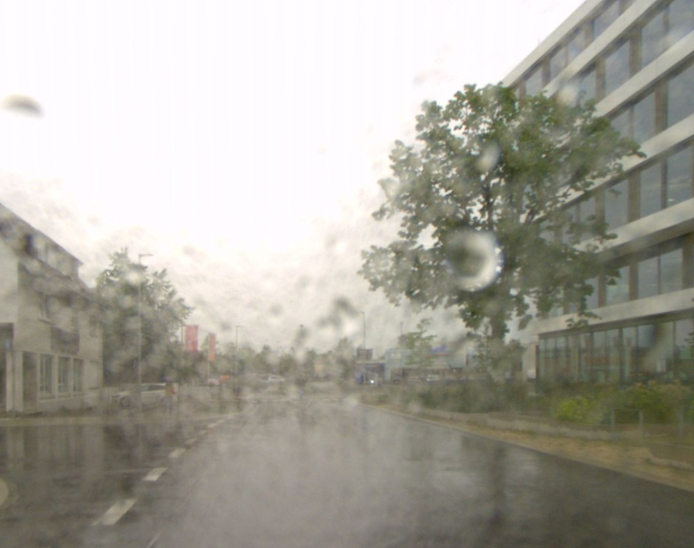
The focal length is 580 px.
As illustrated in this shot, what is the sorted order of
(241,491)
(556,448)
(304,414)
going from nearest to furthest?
(241,491), (556,448), (304,414)

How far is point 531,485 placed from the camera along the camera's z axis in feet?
31.0

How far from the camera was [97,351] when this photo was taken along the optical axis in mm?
34752

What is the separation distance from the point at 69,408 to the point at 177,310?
17739mm

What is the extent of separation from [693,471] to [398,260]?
57.7 ft

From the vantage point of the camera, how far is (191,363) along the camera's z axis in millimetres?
48256

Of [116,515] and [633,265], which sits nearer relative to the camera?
[116,515]

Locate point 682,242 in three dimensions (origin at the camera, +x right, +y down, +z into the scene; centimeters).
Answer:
(1890, -136, 3838)

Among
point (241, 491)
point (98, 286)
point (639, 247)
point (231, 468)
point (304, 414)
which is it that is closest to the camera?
point (241, 491)

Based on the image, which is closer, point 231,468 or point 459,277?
point 231,468

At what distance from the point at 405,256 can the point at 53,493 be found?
19384mm

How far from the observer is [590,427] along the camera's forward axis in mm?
15822

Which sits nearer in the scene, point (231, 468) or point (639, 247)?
point (231, 468)

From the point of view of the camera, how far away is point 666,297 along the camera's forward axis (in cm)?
3733

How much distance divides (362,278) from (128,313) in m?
20.2

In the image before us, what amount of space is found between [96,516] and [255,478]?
3422 mm

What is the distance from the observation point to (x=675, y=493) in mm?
8789

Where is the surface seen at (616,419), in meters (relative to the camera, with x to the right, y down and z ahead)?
(6.23, 3.53, 14.59)

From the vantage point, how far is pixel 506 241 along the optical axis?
26255mm

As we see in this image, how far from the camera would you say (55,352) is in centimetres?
2636

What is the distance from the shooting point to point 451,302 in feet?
86.4

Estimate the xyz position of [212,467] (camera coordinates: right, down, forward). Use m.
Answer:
(-2.66, 3.74, 10.76)

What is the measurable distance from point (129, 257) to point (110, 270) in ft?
5.99
